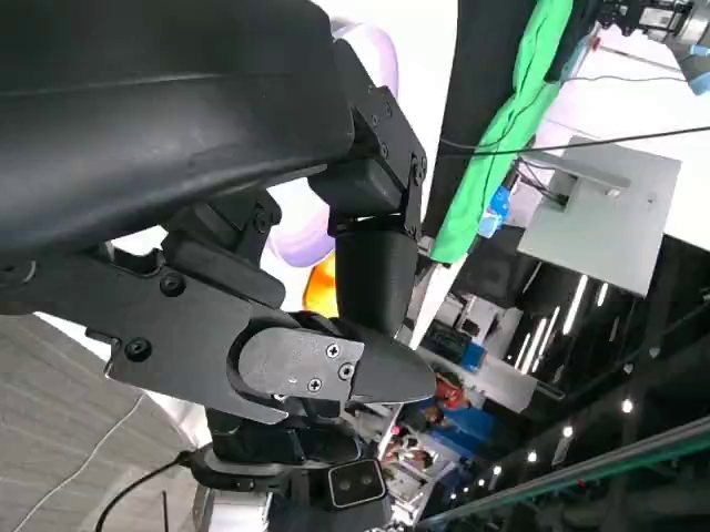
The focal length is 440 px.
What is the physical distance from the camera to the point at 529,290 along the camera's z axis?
1.87 m

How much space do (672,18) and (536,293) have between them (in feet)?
3.97

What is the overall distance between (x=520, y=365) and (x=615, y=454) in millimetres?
1920

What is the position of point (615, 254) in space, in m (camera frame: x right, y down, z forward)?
(0.668, -0.035, 1.140)

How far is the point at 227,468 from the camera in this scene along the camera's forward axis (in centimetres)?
34.6

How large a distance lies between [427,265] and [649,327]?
3.31 metres

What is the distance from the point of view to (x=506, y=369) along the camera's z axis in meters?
5.01

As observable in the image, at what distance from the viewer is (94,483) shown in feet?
4.66

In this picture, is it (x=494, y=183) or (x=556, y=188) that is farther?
(x=556, y=188)

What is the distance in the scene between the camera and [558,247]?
117.8cm

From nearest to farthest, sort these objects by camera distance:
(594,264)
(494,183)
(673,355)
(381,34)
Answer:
(381,34) → (494,183) → (594,264) → (673,355)

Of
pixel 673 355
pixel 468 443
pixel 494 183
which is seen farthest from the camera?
pixel 468 443

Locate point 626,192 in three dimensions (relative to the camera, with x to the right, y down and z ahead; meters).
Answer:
(0.759, -0.217, 1.238)

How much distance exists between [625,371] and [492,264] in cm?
269.6

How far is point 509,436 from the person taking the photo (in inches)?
194.06

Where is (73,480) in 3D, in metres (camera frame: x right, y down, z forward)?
(-0.882, 0.657, 1.326)

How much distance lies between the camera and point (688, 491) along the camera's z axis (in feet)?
7.81

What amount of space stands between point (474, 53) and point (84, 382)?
4.145 ft

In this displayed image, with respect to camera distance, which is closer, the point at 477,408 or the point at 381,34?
the point at 381,34

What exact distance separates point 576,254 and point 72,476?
1608mm

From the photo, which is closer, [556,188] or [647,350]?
[556,188]

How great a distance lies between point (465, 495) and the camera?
16.465 feet

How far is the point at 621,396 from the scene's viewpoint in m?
3.54
